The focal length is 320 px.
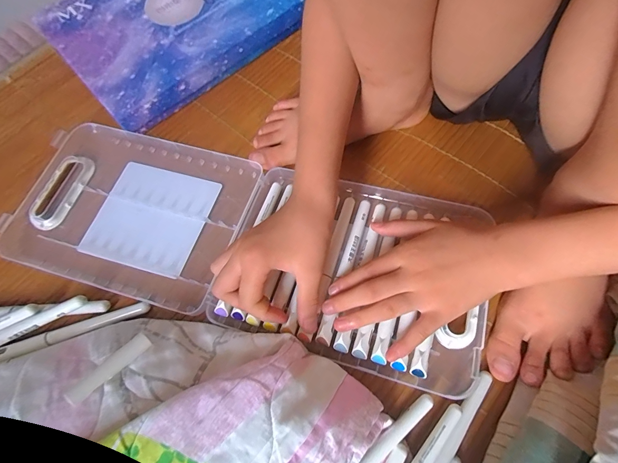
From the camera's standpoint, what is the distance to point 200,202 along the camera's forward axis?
1.076ft

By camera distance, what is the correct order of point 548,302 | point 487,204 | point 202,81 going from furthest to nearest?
point 202,81 > point 487,204 > point 548,302

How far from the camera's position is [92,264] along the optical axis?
31.7cm

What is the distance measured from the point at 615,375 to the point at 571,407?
3.3 cm

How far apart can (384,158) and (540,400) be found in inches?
9.50

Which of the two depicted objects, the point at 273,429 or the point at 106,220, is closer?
the point at 273,429

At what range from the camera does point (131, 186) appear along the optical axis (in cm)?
34.5

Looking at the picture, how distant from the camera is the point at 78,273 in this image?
12.29 inches

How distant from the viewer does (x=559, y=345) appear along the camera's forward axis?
0.223 m

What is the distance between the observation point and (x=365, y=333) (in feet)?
0.784

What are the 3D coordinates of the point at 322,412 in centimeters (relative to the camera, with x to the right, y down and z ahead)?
(1.0, 11.3, 20.0)

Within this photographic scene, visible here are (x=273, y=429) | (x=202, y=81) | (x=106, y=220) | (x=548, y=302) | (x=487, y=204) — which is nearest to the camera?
(x=273, y=429)

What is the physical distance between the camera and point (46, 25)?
15.13 inches

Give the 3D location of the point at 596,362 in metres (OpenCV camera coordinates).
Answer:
(0.203, 0.092, 0.212)

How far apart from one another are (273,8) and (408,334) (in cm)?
37.5

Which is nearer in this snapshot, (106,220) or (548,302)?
(548,302)

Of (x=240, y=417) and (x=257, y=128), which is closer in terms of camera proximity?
(x=240, y=417)

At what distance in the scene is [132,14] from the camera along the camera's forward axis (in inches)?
15.09

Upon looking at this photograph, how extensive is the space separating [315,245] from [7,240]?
30.7cm

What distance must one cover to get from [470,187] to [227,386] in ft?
0.879

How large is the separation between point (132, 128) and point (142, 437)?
296mm

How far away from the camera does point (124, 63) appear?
361 mm

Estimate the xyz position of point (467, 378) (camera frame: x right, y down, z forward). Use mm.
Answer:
(122, 113, 237)
